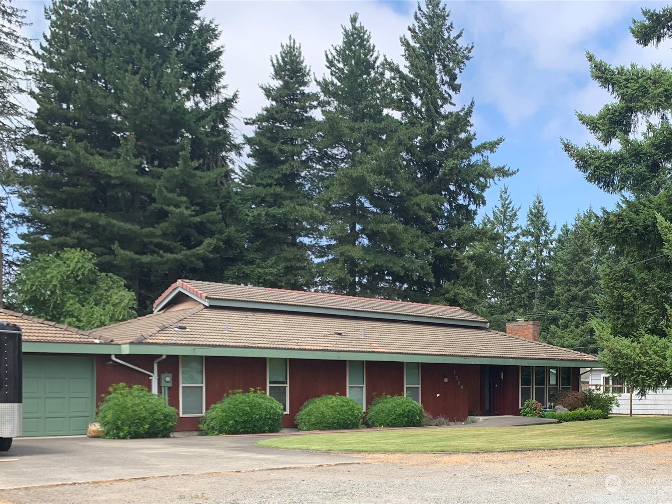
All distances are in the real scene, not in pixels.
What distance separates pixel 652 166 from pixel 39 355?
17832 mm

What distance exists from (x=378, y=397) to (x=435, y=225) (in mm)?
25255

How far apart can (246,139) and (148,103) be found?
921 cm

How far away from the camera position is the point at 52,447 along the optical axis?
16469 mm

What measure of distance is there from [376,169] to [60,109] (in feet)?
57.9

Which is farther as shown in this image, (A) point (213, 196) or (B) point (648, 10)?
(A) point (213, 196)

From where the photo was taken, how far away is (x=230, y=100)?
162ft

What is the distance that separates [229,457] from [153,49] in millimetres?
36955

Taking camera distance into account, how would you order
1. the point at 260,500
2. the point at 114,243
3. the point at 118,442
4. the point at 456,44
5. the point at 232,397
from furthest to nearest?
1. the point at 456,44
2. the point at 114,243
3. the point at 232,397
4. the point at 118,442
5. the point at 260,500

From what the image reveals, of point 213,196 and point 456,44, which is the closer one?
point 213,196

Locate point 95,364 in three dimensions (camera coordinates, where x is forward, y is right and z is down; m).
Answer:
(21.01, -6.67, 3.12)

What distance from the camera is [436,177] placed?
50.3 m

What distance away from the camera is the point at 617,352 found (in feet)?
60.7

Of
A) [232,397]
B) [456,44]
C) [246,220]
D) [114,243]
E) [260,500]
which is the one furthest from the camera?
[456,44]

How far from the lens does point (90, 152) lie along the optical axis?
40.1 m

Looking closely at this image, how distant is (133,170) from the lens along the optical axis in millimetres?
38744

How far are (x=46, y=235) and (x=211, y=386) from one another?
2148cm

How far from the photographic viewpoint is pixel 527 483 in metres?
10.4

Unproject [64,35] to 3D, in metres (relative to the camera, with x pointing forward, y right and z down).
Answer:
(42.62, -15.26, -12.16)

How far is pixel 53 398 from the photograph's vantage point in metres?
20.2

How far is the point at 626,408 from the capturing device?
37.9 meters

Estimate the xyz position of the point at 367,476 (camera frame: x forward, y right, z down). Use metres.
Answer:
(11.12, 0.46, 3.27)

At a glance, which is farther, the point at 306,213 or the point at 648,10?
the point at 306,213
